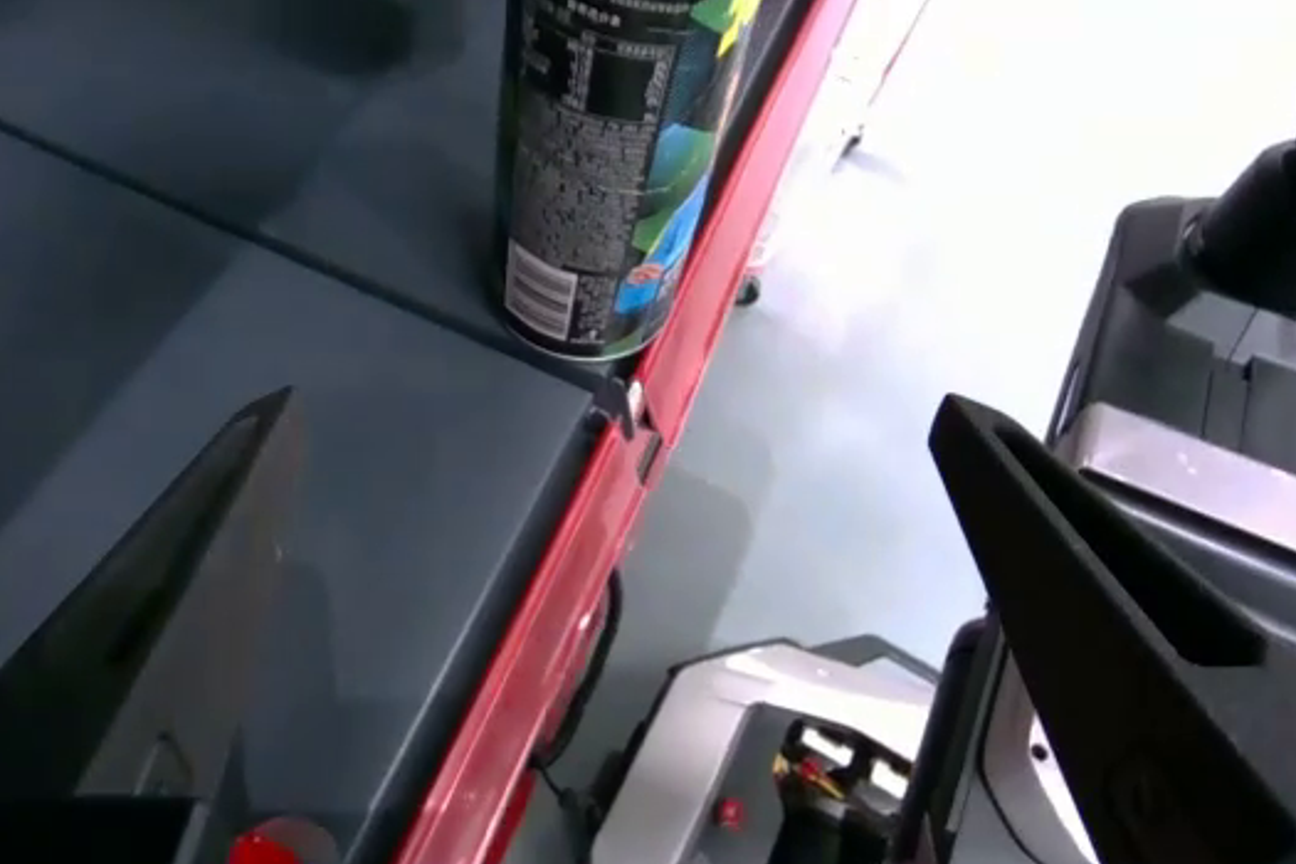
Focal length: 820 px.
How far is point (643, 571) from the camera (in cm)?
123.5
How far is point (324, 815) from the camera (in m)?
0.209
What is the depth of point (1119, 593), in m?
0.091
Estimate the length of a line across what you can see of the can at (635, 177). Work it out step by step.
Real size: about 6.0 cm
Endpoints: (500, 170), (709, 181)
Size in pixels = sqrt((709 - 500)^2 + (181 - 170)^2) = 209 px
